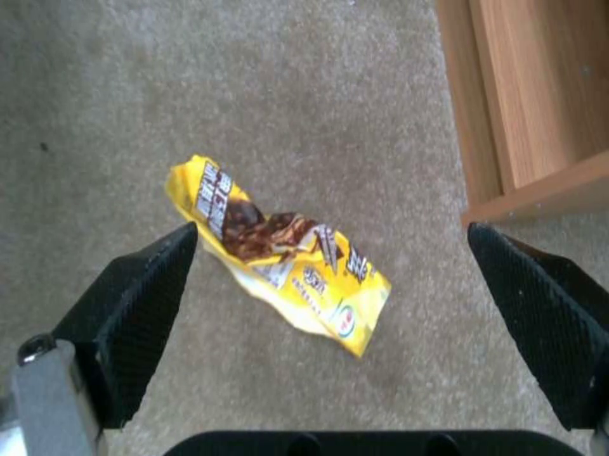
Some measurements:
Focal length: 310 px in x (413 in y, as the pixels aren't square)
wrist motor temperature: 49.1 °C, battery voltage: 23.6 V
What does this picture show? A crumpled yellow wrapper lies on a speckled grey-brown surface between two black gripper fingers, with part of a wooden object at the upper right.
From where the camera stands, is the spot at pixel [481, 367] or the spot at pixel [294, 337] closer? The spot at pixel [294, 337]
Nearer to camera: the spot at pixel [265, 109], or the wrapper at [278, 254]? The wrapper at [278, 254]
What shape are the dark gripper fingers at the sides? Tapered, narrowing to blunt tips
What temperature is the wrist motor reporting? The wrist motor is reporting 49.1 °C.
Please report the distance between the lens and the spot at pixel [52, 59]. 26.0cm
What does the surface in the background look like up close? It has a fine, mottled speckle of greyish-brown tones.
